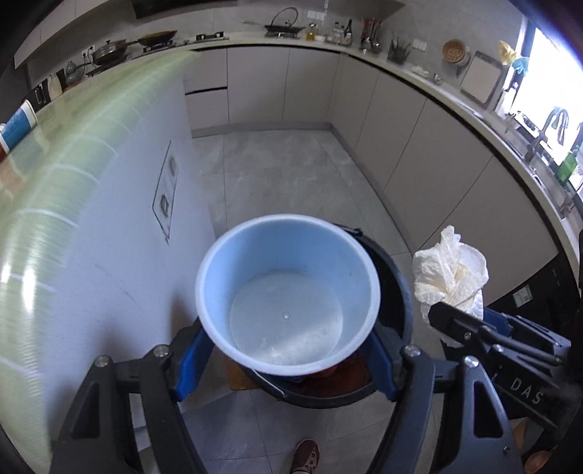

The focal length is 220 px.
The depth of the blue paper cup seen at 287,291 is 13.5 centimetres.
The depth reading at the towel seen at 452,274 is 13.7 centimetres.
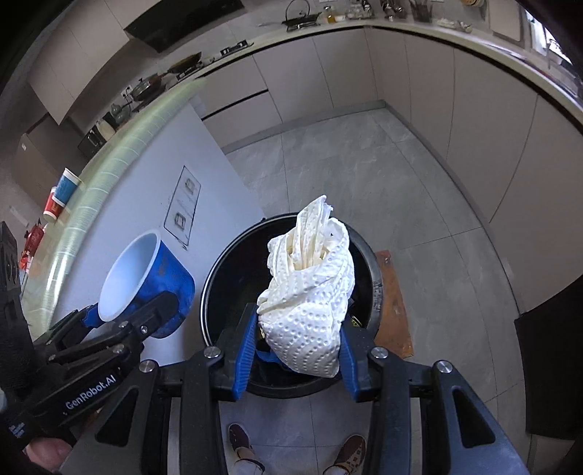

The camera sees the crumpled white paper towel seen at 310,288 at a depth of 10.1 centimetres.
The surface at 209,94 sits 128.7 centimetres from the camera.
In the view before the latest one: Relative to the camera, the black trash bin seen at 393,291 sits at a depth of 29.0 centimetres.
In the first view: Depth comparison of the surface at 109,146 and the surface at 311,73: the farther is the surface at 311,73.
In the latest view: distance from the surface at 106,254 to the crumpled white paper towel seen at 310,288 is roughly 30.5 centimetres
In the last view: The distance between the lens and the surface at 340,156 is 134.8 centimetres.
